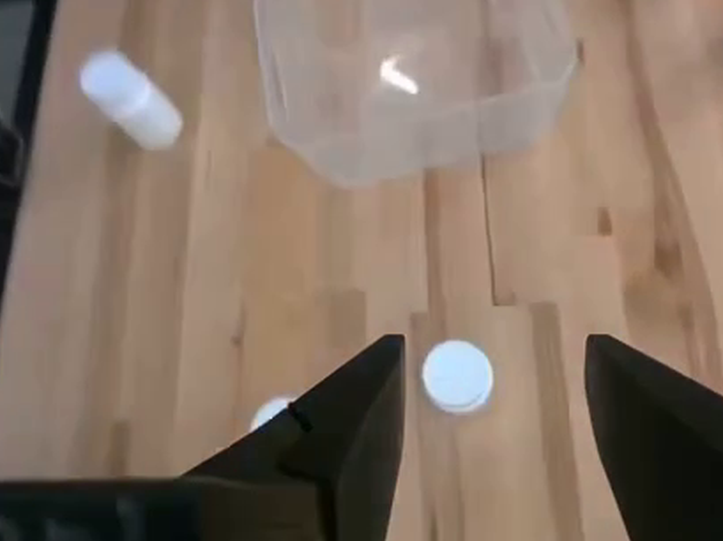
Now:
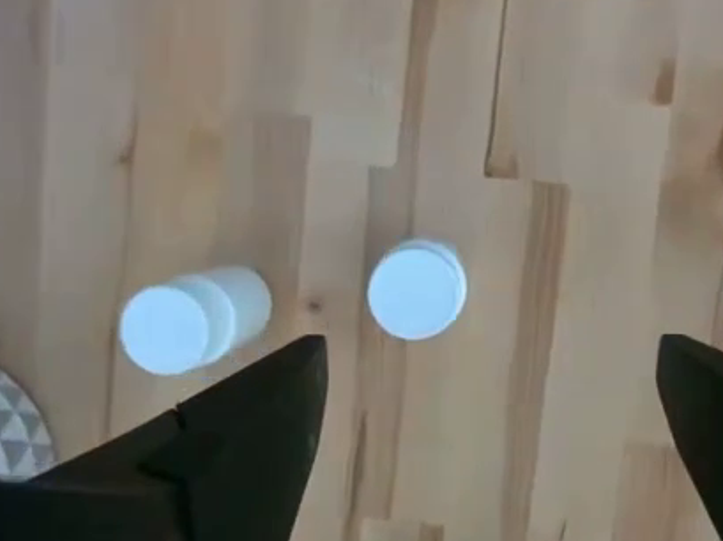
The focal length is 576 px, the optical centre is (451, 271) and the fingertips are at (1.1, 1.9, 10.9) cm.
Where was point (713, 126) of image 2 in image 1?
[647, 244]
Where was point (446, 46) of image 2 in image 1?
[451, 228]
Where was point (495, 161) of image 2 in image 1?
[499, 295]
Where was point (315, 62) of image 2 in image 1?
[364, 254]
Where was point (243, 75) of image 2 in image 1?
[316, 271]
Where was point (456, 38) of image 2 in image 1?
[457, 222]
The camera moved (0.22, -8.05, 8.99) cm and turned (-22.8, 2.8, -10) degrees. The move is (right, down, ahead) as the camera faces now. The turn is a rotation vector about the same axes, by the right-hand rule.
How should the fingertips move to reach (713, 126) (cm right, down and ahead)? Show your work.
Same point in image 1: (647, 244)
Lens distortion: small
With the camera's turn undone = (647, 244) rotated by (22.8, -2.8, 10) degrees = (655, 37)
Parallax in y = 37 − 126 = -89 px
Pixels from centre = 37 − 271 = -234 px
Depth = (focal length × move down − pixels from centre × move ahead) / parallax = (576 × (-8.05) − (-234) × 8.99) / (-89) = (-4636.8 − (-2103.66)) / (-89) = -2533.14 / (-89) = 28.5 cm
Right of the camera = (x − centre x) × depth / focal length = (713 − 451) × 28.5 / 576 = 13.0 cm
Down from the camera = (y − centre y) × depth / focal length = (126 − 271) × 28.5 / 576 = -7.2 cm
From the fingertips = (right, down, depth) − fingertips = (13.0, -7.2, 28.5) − (1.1, 1.9, 10.9) = (11.9, -9.1, 17.6) cm
Would the fingertips close on that exact spot? no
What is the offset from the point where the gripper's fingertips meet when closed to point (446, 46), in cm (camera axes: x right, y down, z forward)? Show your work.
Same point in image 1: (451, 228)
Lens distortion: small
With the camera's turn undone = (451, 228) rotated by (22.8, -2.8, 10) degrees = (451, -24)
Parallax in y = -24 − 46 = -70 px
Pixels from centre = -24 − 271 = -295 px
Depth = (focal length × move down − pixels from centre × move ahead) / parallax = (576 × (-8.05) − (-295) × 8.99) / (-70) = (-4636.8 − (-2652.05)) / (-70) = -1984.75 / (-70) = 28.4 cm
Right of the camera = (x − centre x) × depth / focal length = (446 − 451) × 28.4 / 576 = -0.2 cm
Down from the camera = (y − centre y) × depth / focal length = (46 − 271) × 28.4 / 576 = -11.1 cm
From the fingertips = (right, down, depth) − fingertips = (-0.2, -11.1, 28.4) − (1.1, 1.9, 10.9) = (-1.3, -13.0, 17.5) cm
Would the fingertips close on that exact spot? no
